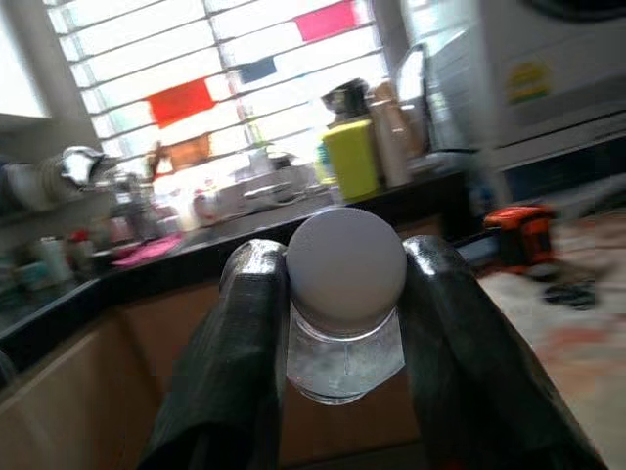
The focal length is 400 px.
How wide is the white round cap, for grasping purposes? [centimetres]
Answer: It's about 2.6 cm across.
what depth is the white round cap at
[centimetres]
Answer: The camera is 8.8 cm from the white round cap.
